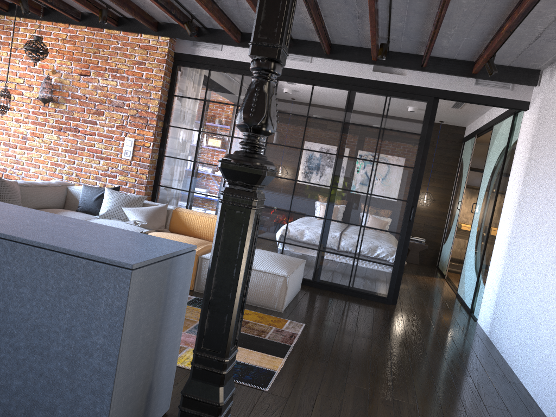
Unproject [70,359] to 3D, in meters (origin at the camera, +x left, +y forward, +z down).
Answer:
(0.77, 1.78, 0.55)

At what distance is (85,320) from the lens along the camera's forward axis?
5.78 ft

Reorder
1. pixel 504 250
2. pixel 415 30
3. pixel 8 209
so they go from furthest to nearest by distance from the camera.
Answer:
pixel 504 250 → pixel 415 30 → pixel 8 209

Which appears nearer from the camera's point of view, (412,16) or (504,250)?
(412,16)

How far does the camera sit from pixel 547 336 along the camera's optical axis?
340 cm

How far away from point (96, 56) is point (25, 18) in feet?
3.65

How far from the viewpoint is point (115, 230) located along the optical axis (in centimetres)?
231

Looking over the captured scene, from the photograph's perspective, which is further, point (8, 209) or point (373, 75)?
point (373, 75)

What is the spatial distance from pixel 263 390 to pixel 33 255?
1.56 metres

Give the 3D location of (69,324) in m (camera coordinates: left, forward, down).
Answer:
(0.77, 1.78, 0.42)

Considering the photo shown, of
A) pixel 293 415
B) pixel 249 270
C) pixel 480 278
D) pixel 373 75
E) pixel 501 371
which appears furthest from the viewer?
pixel 480 278

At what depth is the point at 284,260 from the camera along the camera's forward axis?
487 cm

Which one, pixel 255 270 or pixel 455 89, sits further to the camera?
pixel 455 89

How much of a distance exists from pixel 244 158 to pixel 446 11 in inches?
95.7

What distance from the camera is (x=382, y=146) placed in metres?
5.42

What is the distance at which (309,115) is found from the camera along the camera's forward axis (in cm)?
558

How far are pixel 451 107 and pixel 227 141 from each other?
384 centimetres

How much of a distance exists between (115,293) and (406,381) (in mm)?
2333

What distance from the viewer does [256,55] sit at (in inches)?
74.1

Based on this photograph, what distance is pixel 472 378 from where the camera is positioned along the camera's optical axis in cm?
361

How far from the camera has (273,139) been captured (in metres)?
5.68

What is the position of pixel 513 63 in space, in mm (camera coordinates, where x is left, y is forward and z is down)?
(-2344, 4785, -1469)

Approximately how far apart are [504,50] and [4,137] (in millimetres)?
5919
